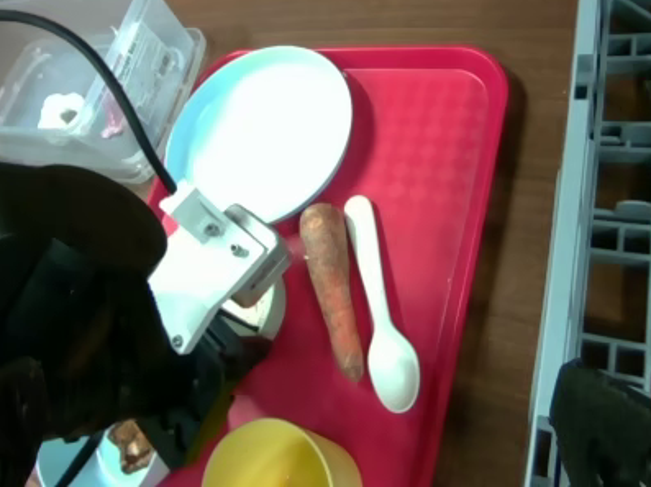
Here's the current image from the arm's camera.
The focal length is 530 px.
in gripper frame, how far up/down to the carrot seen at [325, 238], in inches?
4.7 inches down
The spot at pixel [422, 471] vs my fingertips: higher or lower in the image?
lower
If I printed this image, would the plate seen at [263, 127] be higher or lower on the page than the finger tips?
higher
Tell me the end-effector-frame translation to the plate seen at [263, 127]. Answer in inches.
1.4 inches to the left, 3.1 inches down, 15.7 inches forward
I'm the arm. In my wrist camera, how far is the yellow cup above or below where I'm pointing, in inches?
7.8 inches down
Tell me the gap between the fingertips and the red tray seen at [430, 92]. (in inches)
14.7 inches
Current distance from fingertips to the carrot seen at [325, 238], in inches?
11.4 inches
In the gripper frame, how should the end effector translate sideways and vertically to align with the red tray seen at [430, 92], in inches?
4.1 inches to the right, 1.4 inches down
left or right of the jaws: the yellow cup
left
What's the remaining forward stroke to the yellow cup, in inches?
5.8 inches
